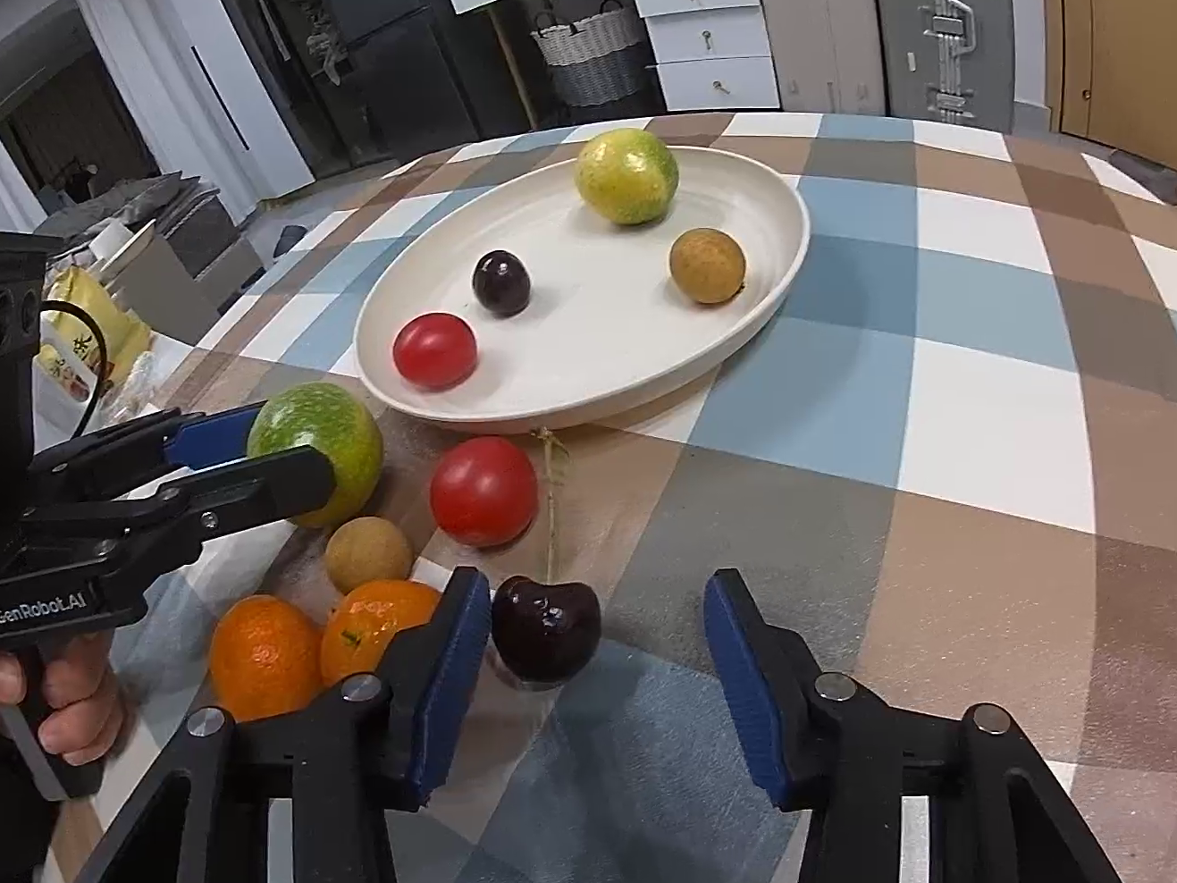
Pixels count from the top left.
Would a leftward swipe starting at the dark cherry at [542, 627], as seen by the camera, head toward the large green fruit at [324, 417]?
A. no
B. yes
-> B. yes
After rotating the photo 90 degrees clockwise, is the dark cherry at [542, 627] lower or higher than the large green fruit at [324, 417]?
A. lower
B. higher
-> A. lower
